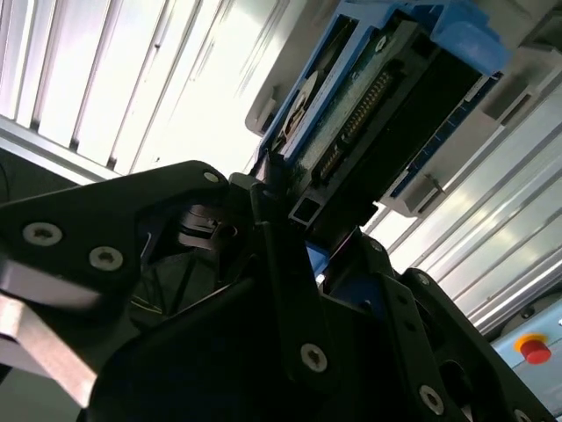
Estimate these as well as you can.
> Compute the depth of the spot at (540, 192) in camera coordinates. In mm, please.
about 363 millimetres
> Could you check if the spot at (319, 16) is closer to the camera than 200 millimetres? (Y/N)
N
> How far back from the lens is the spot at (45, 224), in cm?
about 6.7 centimetres
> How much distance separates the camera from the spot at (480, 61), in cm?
about 8.9 centimetres
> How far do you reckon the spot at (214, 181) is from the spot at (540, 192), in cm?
about 39.0 centimetres
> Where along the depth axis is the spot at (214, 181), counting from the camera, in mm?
about 108 millimetres
